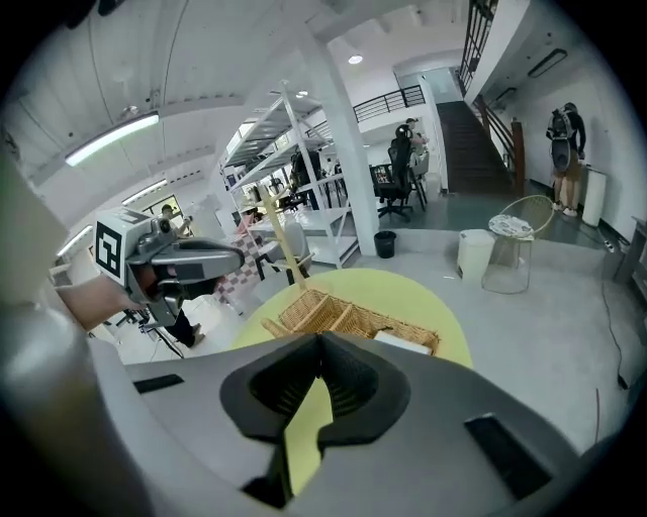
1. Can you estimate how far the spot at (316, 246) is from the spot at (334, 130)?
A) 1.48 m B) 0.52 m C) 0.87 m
A
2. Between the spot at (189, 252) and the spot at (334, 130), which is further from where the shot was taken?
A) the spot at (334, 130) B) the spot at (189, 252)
A
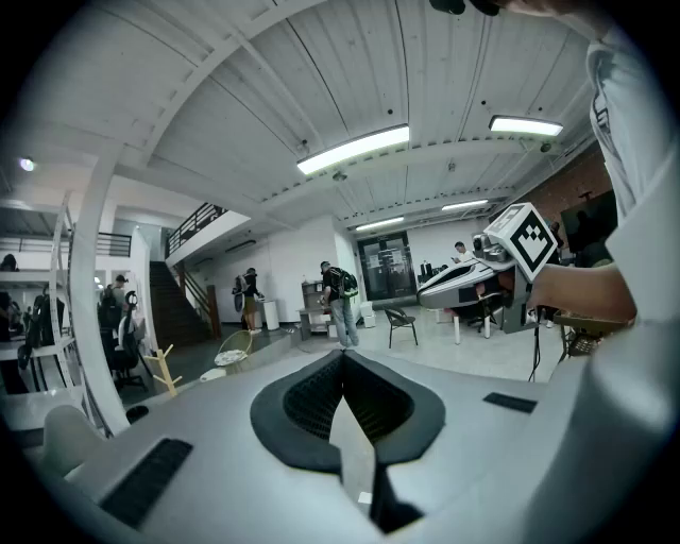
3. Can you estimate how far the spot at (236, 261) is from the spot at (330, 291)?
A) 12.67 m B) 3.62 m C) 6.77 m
B
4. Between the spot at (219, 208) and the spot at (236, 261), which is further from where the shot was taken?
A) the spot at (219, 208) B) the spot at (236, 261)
B
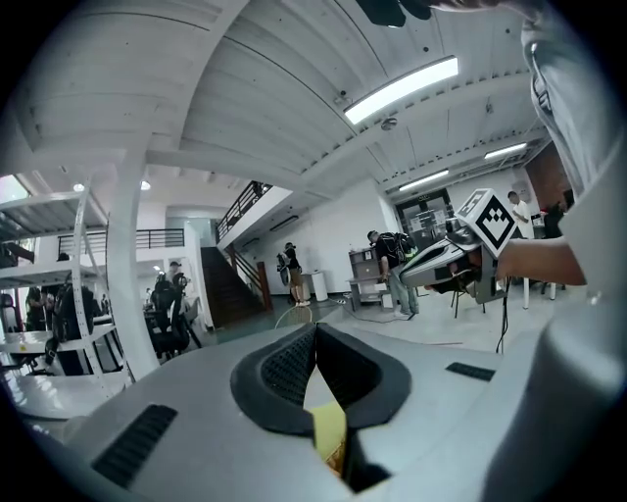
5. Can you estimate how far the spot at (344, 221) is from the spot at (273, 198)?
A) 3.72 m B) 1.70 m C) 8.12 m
B
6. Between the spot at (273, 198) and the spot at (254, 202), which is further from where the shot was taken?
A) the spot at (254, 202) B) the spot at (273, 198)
A
